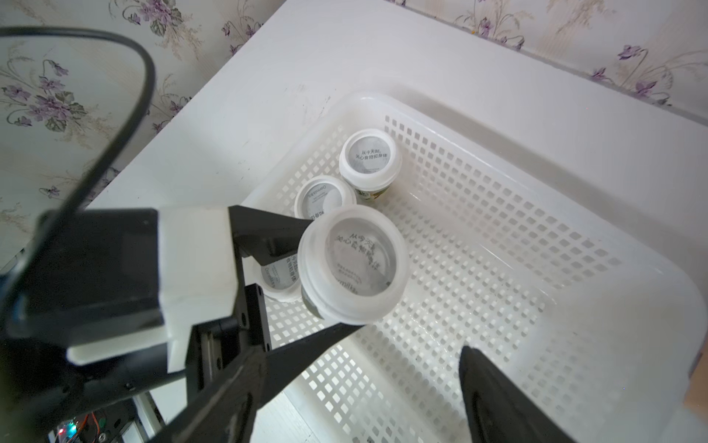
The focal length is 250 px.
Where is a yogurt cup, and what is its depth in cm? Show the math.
Pixel: (370, 157)
Opposite edges: (346, 181), (394, 141)
Size in pixels = √((394 − 346)² + (181 − 141)²) = 62 px
Real size ≈ 7.0 cm
Depth = focal length × real size ÷ size in pixels = 250 × 7.0 ÷ 62 = 28.2 cm
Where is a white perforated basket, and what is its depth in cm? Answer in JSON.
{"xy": [532, 283], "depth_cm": 28.5}
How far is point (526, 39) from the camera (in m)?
0.409
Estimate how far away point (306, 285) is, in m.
0.141
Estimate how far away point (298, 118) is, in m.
0.437
